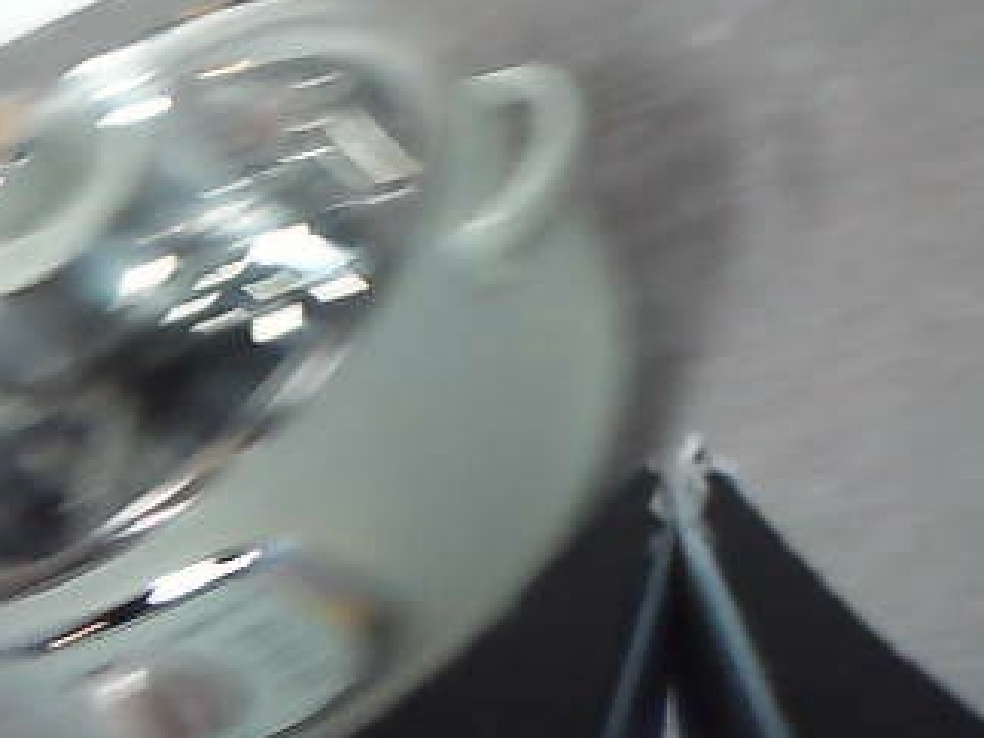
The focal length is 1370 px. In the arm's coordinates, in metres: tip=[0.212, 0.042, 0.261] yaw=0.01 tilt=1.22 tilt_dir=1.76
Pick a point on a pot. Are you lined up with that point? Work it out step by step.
Pot: at (275, 422)
Spot straight below the gripper: below the image
Gap right in the image ≈ -0.171 m
Gap up in the image ≈ 0.145 m
Image right, in the arm's axes = (cos(yaw), sin(yaw)) = (cos(0.01), sin(0.01)) = (1.000, 0.010)
Image up, in the arm's axes = (-sin(yaw), cos(yaw)) = (-0.010, 1.000)
Move = gap right · image right + gap up · image up = -0.171 · (1.000, 0.010) + 0.145 · (-0.010, 1.000) = (-0.172, 0.143) m
New position = tip + move = (0.212, 0.042) + (-0.172, 0.143) = (0.040, 0.185) m
Length of the move = √((-0.172)² + 0.143²) = 0.224 m
Lined up (within 0.02 m)? 0.224 ≥ 0.02, so no
